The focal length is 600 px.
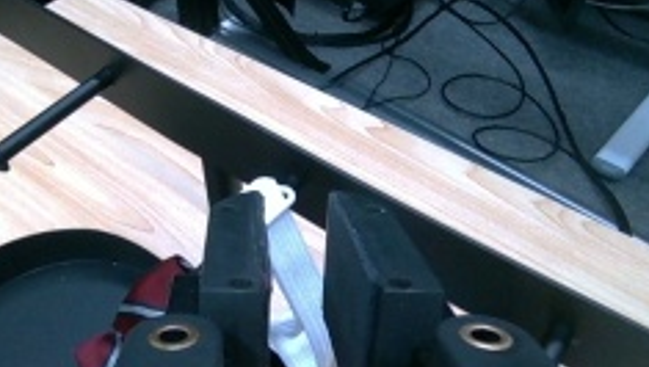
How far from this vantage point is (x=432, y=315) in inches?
2.99

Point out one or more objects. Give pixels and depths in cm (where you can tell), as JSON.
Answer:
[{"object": "rack bar", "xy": [106, 56], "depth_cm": 16.3}, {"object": "strap", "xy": [310, 318]}]

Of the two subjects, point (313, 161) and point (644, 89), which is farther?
point (644, 89)

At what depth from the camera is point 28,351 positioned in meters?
0.300

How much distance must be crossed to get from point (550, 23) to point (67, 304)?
1.666 meters

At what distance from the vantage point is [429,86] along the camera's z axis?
5.005ft

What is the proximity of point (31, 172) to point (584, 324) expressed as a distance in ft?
1.223

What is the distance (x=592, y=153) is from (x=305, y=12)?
82.9 centimetres

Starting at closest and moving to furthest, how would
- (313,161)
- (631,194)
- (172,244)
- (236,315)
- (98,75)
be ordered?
(236,315) < (313,161) < (98,75) < (172,244) < (631,194)

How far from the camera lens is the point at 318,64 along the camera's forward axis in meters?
1.547

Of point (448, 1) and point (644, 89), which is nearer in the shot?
point (644, 89)

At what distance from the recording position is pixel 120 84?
0.550ft

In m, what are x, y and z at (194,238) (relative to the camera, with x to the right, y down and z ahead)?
(-0.080, 0.034, 0.362)

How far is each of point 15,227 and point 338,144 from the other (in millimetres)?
222

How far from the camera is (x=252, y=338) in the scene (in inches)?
2.98

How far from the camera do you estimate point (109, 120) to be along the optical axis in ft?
1.419

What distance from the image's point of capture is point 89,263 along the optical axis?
33.9 cm

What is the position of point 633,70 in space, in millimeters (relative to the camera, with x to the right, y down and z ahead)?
(748, -274, 1601)
